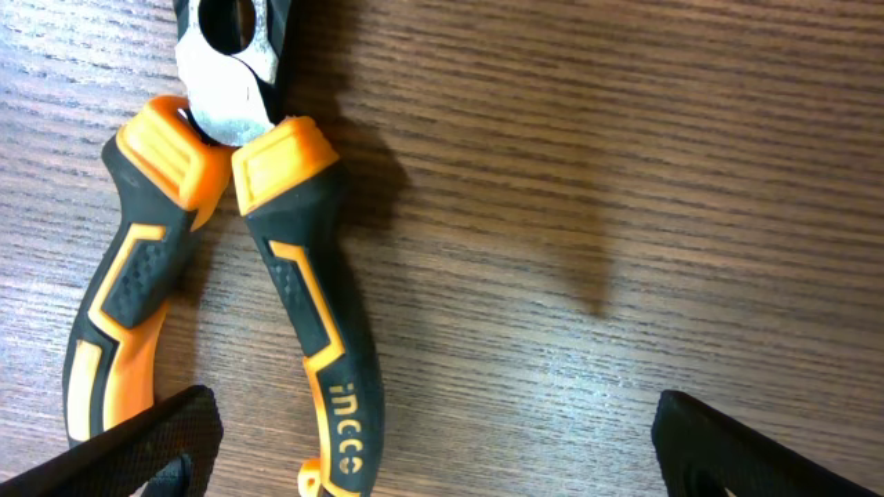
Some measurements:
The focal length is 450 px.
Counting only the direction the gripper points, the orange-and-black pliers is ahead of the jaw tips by 13 millimeters.
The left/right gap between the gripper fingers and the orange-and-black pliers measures 46 millimeters to the left.
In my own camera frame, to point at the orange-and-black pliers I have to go up.
